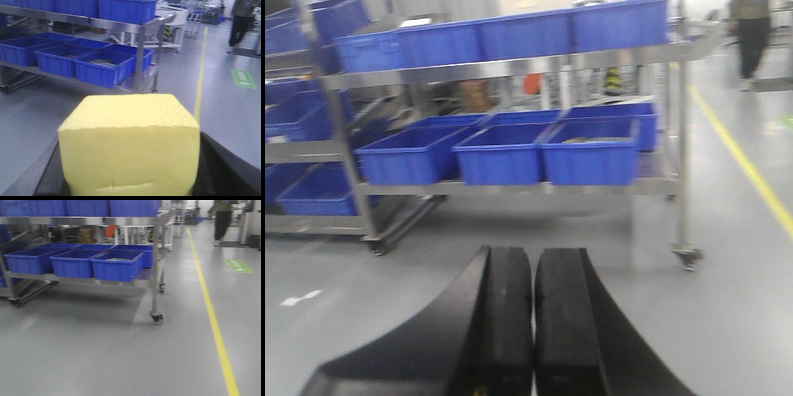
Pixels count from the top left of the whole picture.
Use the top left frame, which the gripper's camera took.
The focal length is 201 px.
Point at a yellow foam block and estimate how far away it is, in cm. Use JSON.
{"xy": [130, 143], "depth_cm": 7.7}
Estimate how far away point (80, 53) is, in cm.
207.7
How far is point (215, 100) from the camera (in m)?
2.334
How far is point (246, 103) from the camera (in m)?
2.326
